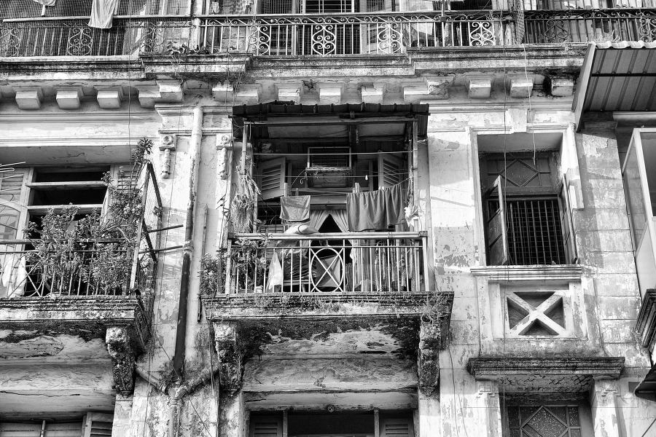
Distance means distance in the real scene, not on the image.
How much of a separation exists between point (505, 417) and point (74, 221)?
6.08 metres

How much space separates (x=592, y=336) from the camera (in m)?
12.2

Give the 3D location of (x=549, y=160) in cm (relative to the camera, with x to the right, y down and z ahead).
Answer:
(297, -78, 1419)

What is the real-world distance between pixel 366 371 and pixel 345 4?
5.75 meters

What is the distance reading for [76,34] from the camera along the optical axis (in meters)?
14.7

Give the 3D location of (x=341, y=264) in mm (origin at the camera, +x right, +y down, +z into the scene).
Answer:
(163, 561, 12852)

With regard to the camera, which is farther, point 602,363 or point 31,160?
point 31,160

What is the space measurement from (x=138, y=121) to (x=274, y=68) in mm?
1977

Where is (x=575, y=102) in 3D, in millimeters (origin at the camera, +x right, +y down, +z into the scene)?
(3228, -1517, 13836)

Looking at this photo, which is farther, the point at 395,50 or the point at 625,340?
the point at 395,50

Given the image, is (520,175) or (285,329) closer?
(285,329)

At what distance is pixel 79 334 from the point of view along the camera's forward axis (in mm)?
11922

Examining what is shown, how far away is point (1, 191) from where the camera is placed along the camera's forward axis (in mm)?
14234

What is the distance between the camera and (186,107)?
46.4ft

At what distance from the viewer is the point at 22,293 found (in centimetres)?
1329

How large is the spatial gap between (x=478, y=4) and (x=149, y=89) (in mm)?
4874

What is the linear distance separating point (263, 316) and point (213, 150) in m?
3.05

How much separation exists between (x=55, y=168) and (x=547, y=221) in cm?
668

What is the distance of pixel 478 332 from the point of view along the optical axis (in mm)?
12320

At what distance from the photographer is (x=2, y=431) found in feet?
41.4

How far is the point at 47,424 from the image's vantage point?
12.7m
